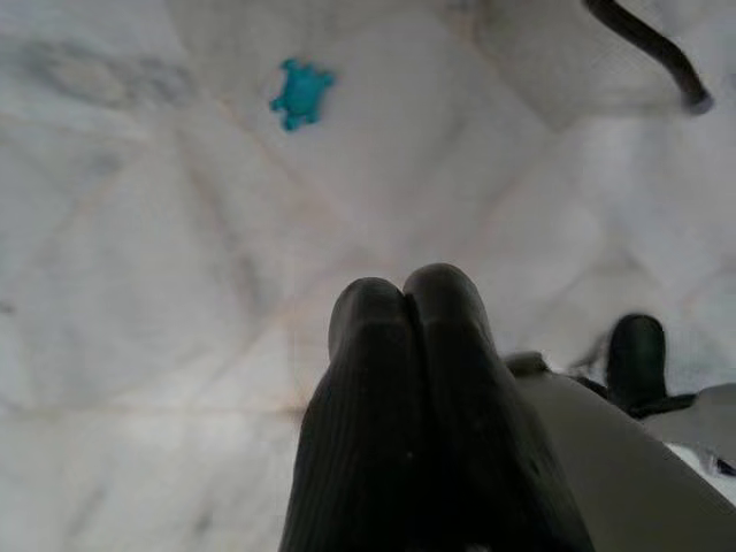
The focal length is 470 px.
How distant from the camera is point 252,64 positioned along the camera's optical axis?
2.022 feet

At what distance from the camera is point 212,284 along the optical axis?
2.093 ft

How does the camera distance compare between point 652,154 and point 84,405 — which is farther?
point 84,405

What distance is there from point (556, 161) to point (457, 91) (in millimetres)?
154

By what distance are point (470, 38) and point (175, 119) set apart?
0.401m

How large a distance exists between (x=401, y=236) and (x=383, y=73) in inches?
8.30

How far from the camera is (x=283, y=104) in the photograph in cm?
60.9

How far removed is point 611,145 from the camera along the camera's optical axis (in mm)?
593

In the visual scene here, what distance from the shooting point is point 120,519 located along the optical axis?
0.667 metres

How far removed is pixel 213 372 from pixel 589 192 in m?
0.548

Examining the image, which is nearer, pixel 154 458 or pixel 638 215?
pixel 638 215

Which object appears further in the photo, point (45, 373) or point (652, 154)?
point (45, 373)

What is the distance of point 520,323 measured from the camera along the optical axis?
0.616m

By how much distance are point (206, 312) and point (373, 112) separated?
0.346 meters

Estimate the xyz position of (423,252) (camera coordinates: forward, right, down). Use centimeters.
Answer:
(61.3, 6.8, -3.1)

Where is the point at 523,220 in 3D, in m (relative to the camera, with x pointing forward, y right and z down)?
(0.603, 0.195, -0.072)

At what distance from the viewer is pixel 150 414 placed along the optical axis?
653 millimetres

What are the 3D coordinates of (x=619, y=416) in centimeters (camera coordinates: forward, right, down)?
(18.3, 9.7, 5.5)

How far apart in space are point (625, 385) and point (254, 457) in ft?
1.622

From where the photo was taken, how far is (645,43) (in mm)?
498

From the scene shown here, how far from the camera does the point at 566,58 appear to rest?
0.593m
